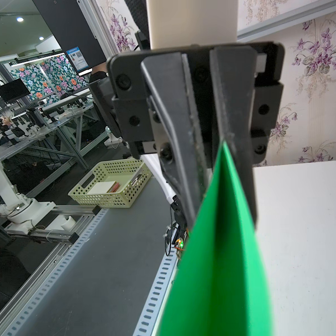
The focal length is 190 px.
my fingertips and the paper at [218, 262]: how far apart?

I'd put it at 5.1 cm.

